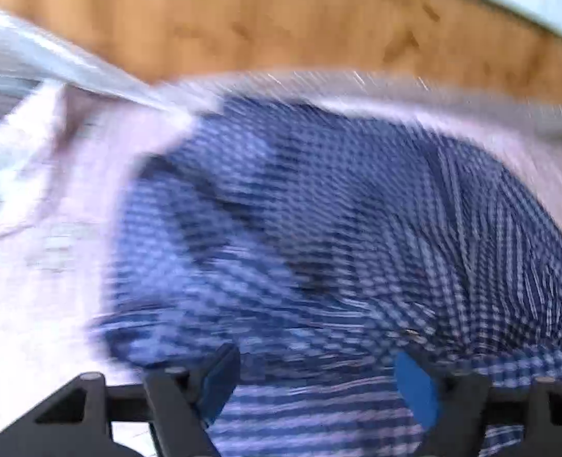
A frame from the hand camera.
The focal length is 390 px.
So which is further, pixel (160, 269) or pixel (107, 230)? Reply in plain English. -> It would be pixel (107, 230).
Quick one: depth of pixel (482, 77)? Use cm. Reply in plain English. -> Depth: 52 cm.
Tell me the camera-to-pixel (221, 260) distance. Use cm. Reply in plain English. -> Depth: 27 cm.
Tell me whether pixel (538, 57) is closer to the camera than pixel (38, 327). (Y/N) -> N.
